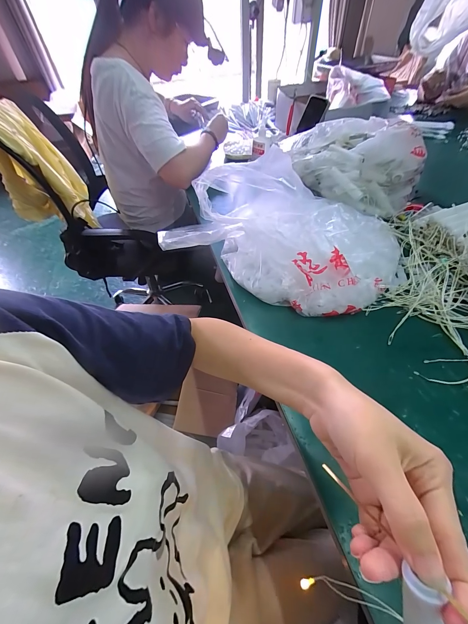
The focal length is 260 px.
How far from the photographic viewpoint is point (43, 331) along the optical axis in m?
0.180

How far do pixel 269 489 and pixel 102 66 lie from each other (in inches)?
40.72

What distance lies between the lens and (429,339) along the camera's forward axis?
0.374m

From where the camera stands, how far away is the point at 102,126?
0.799m

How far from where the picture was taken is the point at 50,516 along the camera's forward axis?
135mm

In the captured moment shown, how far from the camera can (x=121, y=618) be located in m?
0.158

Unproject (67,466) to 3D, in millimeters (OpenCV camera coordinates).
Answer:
(-105, 98, 157)

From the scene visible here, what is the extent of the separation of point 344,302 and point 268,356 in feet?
0.692

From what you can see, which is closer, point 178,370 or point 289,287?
point 178,370

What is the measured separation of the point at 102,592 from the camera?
5.86 inches

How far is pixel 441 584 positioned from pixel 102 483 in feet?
0.645

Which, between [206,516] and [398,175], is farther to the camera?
[398,175]

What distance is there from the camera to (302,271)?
0.408 meters

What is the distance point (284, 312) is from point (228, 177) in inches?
9.33

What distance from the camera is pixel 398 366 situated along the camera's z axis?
34.8 cm

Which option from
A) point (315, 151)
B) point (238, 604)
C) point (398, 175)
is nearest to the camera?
point (238, 604)

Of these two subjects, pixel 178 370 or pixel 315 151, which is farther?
pixel 315 151

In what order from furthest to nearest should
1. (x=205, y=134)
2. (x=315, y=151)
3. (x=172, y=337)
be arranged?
(x=205, y=134)
(x=315, y=151)
(x=172, y=337)

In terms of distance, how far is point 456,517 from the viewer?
0.135 metres

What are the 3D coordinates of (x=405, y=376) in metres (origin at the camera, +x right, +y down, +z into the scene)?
(0.224, 0.087, 0.339)

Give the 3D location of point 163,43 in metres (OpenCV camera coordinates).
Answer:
(-0.174, -0.648, 0.664)

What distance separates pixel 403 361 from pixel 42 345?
0.406 meters

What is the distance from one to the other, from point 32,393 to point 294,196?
0.455 m
